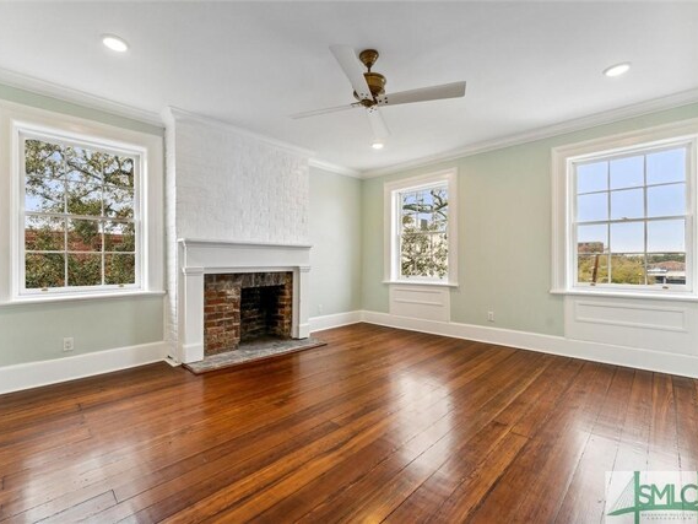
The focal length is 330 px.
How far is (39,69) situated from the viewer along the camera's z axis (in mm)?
2633

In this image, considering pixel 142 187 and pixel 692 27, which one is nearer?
pixel 692 27

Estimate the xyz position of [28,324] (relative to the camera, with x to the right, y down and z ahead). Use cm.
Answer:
(-278, 54, 280)

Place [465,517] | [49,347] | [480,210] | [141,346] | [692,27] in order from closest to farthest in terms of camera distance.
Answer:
[465,517]
[692,27]
[49,347]
[141,346]
[480,210]

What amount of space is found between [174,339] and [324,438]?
2.24 meters

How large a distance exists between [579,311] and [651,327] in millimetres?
603

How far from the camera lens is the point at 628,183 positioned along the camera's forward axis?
365 cm

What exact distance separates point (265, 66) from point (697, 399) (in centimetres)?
432

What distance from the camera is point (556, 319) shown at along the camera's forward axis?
13.1 feet

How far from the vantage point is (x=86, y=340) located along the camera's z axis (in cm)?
309

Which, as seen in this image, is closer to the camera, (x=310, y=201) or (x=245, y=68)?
(x=245, y=68)

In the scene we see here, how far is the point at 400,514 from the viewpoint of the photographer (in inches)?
57.9

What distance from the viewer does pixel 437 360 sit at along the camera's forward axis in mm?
3709

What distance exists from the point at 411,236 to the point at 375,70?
3064mm

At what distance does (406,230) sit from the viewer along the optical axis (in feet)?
18.1

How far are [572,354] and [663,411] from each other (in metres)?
1.38

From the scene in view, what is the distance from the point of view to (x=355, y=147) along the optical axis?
459 cm

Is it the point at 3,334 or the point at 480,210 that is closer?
the point at 3,334

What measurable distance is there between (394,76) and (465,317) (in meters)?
3.24

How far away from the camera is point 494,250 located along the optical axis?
14.7 ft

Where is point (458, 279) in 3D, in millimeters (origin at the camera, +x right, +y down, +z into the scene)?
(1539, 244, 4775)

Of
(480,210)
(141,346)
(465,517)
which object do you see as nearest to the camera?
(465,517)

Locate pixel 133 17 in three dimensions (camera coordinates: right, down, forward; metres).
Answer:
(-1.39, -1.56, 2.09)
